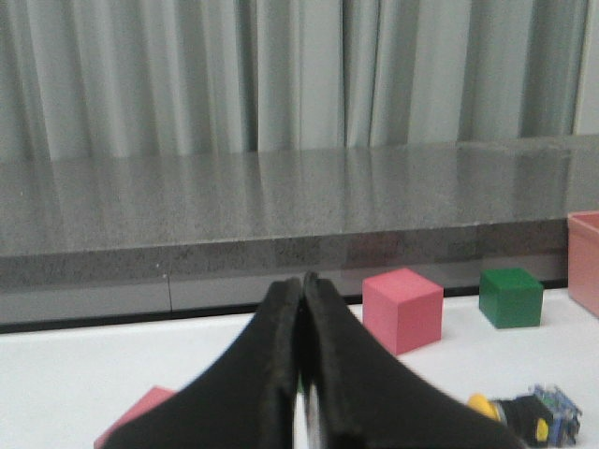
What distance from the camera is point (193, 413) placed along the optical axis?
6.1cm

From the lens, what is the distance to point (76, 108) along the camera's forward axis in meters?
1.149

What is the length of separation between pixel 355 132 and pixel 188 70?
17.19 inches

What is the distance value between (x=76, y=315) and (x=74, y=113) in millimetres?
747

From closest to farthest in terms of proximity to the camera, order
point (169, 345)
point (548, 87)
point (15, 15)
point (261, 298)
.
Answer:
point (169, 345)
point (261, 298)
point (15, 15)
point (548, 87)

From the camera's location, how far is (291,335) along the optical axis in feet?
0.299

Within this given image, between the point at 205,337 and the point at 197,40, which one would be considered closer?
the point at 205,337

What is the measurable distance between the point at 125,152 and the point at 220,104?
266 mm

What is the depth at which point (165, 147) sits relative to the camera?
46.74 inches

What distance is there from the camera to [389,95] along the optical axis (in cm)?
116.2

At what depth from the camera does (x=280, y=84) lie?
3.761ft

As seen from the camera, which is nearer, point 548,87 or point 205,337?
point 205,337

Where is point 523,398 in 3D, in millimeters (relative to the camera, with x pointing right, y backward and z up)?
(176, -366, -154)

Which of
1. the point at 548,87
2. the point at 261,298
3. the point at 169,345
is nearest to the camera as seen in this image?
the point at 169,345

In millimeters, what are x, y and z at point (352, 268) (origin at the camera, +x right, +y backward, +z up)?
(64, -564, -80)

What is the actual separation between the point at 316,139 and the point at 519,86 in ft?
1.740

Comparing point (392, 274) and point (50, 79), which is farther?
point (50, 79)

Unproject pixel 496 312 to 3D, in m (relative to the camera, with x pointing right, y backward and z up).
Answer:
(0.216, -0.510, -0.120)

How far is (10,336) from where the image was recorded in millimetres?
545

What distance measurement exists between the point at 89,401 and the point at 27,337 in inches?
6.71

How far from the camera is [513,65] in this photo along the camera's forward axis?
3.849 ft

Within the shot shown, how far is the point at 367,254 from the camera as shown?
0.558m

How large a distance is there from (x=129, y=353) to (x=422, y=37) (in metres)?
1.009
